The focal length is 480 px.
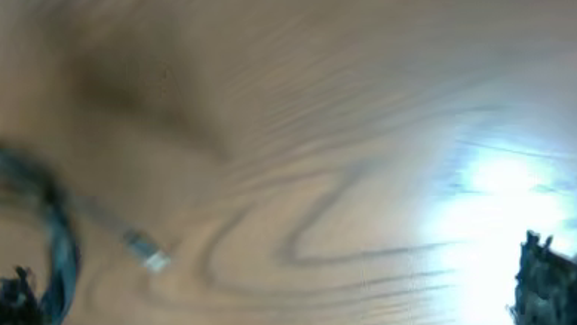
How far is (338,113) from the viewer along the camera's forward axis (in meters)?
0.31

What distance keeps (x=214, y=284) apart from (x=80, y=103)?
20.3 cm

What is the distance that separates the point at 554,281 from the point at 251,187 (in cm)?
29.3

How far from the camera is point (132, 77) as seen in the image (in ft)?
1.26

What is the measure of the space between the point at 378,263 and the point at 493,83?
0.469 feet

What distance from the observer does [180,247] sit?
0.43m

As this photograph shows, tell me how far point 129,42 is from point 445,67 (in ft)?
0.79

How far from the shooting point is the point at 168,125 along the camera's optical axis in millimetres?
384

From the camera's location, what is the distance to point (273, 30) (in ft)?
1.00

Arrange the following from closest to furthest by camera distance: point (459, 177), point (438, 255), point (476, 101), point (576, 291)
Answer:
point (576, 291)
point (476, 101)
point (459, 177)
point (438, 255)

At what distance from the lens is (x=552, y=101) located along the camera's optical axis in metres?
0.25

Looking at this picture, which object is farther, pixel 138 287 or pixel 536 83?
pixel 138 287

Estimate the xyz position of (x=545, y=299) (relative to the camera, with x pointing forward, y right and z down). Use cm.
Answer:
(8.3, 4.2, 2.2)

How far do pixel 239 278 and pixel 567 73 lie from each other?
0.932ft

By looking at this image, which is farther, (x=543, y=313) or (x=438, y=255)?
(x=438, y=255)

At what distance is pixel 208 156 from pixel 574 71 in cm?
24.8

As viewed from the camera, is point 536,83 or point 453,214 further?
point 453,214

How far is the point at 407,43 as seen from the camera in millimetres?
270

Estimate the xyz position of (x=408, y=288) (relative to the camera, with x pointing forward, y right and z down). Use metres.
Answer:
(0.332, 0.080, 0.084)

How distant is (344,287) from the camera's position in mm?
359

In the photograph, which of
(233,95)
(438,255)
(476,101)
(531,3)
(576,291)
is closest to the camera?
(576,291)

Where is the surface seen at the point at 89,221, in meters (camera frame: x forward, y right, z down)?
(0.491, -0.206, 0.061)

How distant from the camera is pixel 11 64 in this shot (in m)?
0.46
